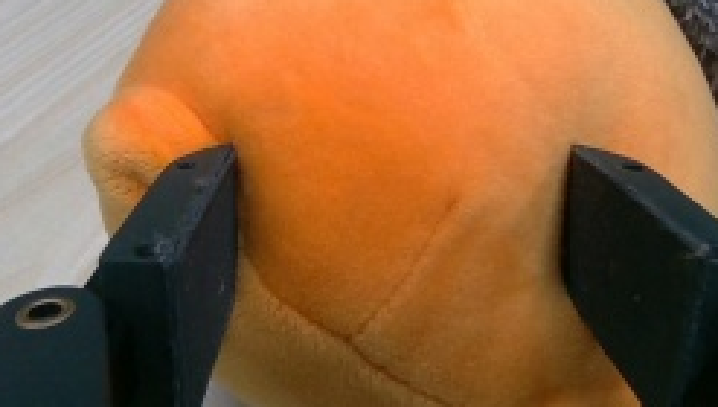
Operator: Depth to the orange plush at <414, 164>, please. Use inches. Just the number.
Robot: 3.4
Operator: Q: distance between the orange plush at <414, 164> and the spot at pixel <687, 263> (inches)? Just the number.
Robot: 1.4
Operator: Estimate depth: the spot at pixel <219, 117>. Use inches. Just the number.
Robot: 3.6
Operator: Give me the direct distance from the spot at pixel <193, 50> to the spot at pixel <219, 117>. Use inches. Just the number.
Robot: 0.4
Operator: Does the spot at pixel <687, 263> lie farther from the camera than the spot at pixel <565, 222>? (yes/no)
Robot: no
